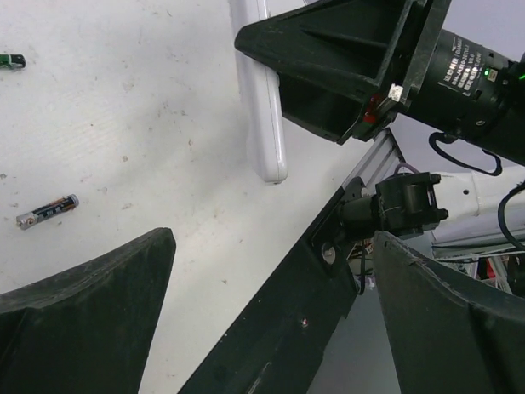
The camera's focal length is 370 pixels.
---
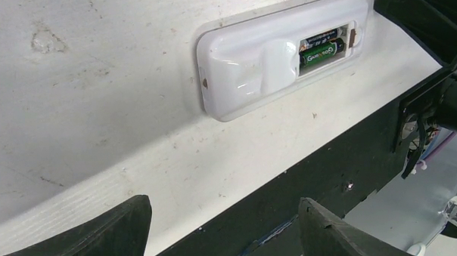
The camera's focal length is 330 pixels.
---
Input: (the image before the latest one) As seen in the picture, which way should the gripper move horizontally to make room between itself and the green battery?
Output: right
